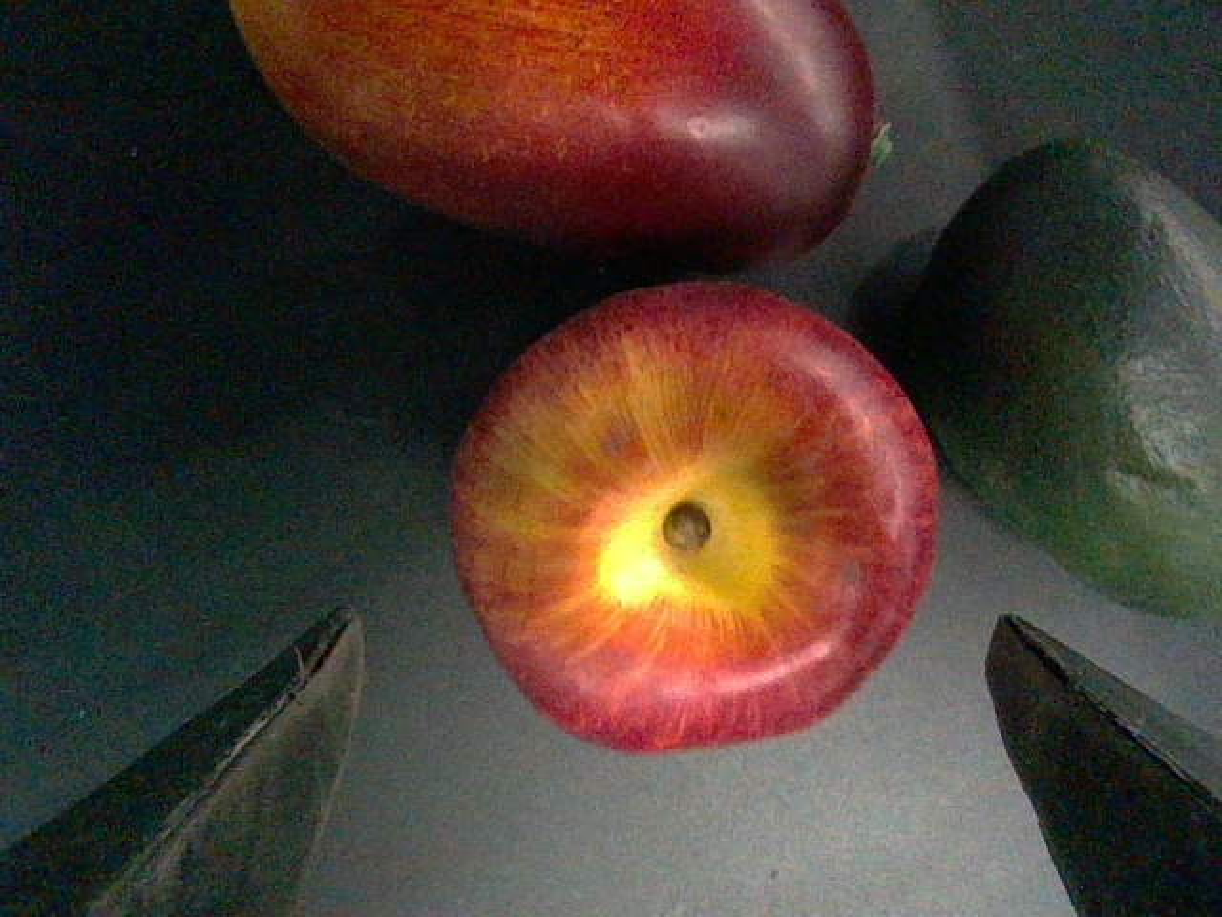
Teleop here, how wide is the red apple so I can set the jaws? Roughly 6.5 centimeters.
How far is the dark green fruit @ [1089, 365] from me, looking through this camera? Roughly 11.7 centimeters.
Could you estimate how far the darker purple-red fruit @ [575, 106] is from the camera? Roughly 10.0 centimeters.
